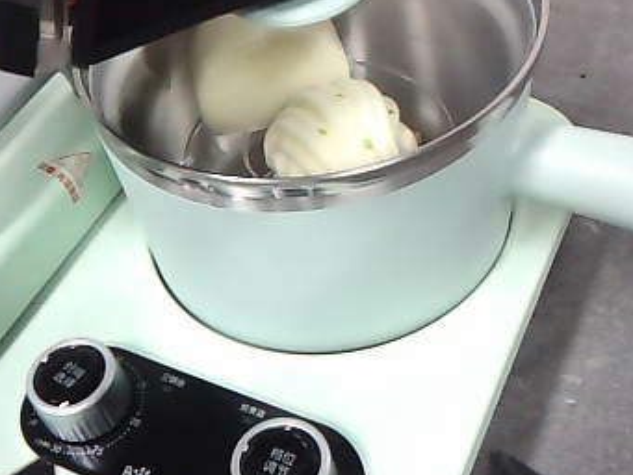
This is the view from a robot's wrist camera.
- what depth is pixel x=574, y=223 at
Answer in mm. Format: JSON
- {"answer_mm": 412}
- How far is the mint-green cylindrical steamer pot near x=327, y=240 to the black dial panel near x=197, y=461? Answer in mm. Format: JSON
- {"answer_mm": 93}
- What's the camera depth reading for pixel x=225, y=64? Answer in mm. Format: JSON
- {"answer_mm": 326}
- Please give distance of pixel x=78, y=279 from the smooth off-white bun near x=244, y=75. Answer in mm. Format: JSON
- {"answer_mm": 110}
